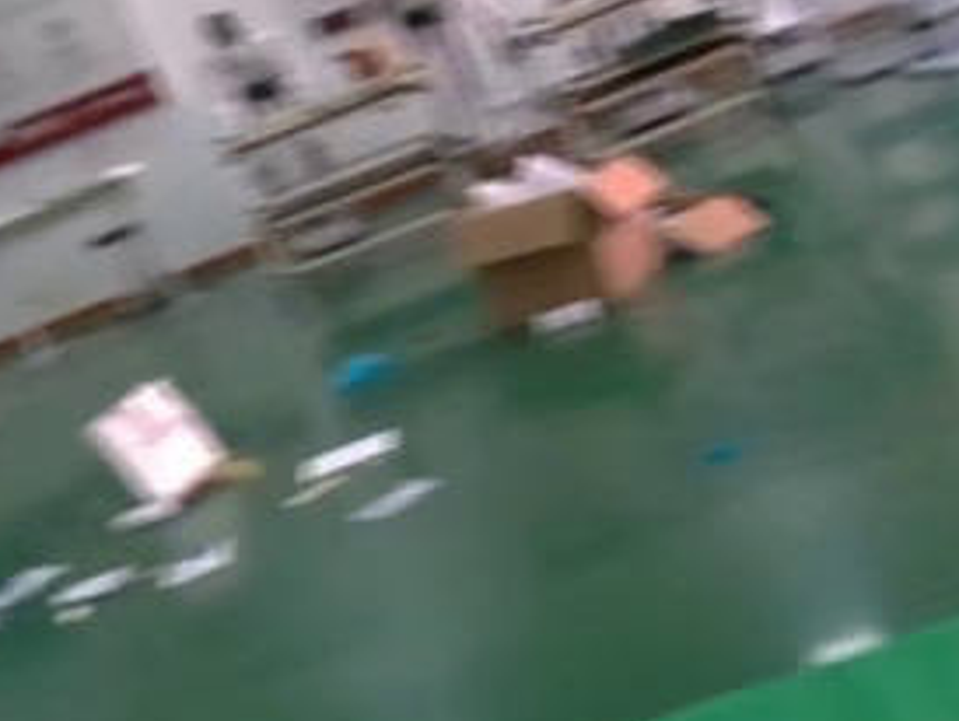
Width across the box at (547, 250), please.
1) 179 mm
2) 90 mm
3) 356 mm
3
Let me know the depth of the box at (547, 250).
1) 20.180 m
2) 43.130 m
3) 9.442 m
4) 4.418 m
4
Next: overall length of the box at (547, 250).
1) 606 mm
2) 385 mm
1
